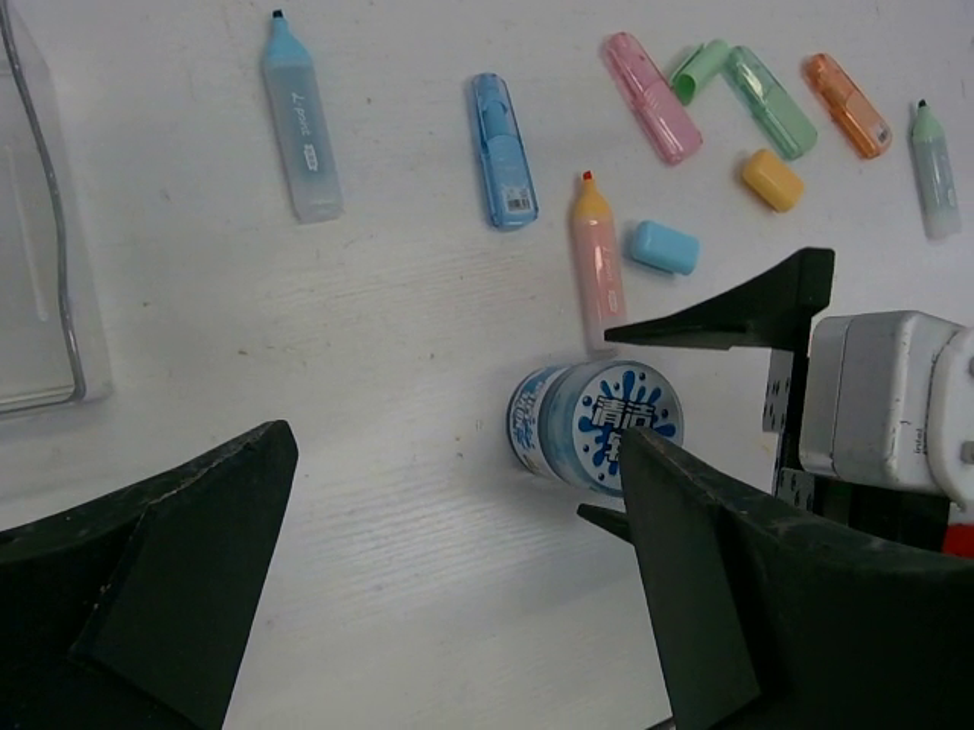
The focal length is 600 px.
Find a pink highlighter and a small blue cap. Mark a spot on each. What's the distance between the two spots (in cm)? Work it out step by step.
Pink highlighter: pixel (667, 125), depth ≈ 35.9 cm
Small blue cap: pixel (658, 247), depth ≈ 34.8 cm
Offset in the image plane ≈ 7.7 cm
Depth offset = 35.9 - 34.8 = 1.1 cm
Distance = √(offset in the image plane² + depth offset²) = √(7.7² + 1.1²) = 7.8 cm
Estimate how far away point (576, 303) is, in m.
0.348
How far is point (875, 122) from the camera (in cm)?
41.7
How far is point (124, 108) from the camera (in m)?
0.273
